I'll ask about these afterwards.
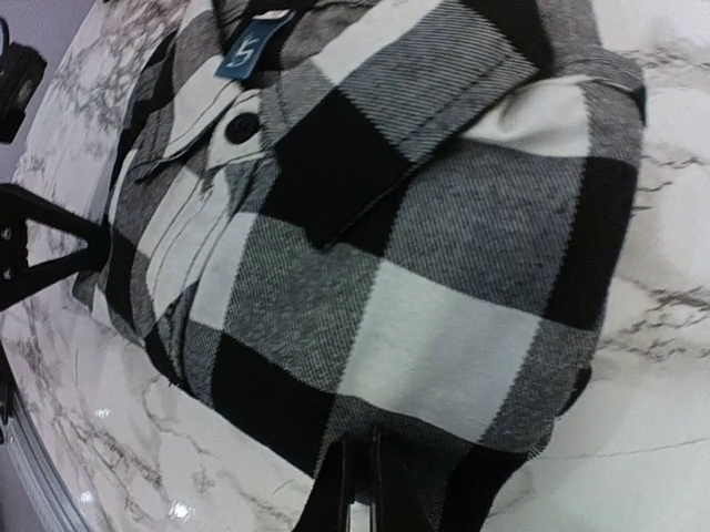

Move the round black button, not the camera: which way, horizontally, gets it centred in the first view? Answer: Right
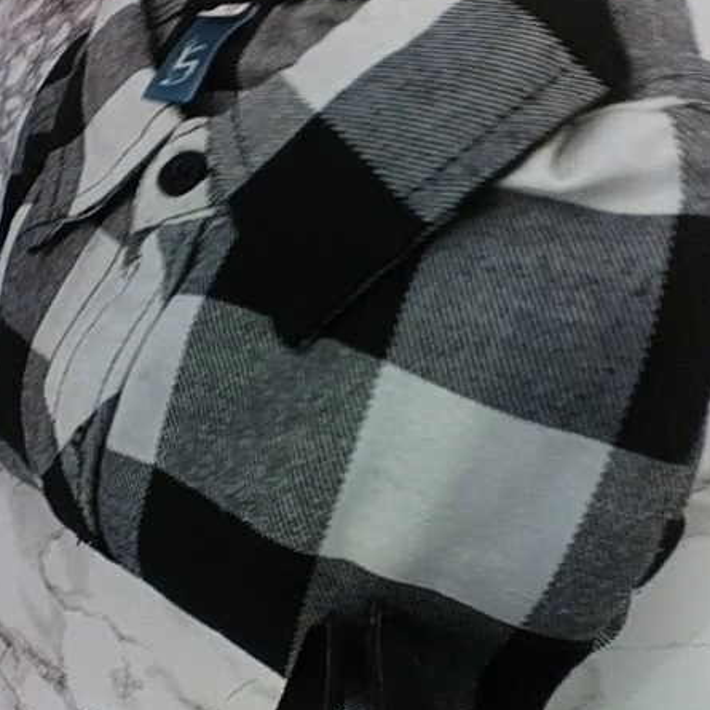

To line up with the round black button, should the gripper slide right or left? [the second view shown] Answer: Left
